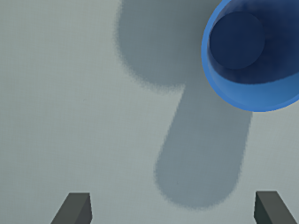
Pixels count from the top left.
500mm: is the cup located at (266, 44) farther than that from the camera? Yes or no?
No.

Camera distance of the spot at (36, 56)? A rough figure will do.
About 250mm.

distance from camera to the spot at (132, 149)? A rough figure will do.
About 269mm.

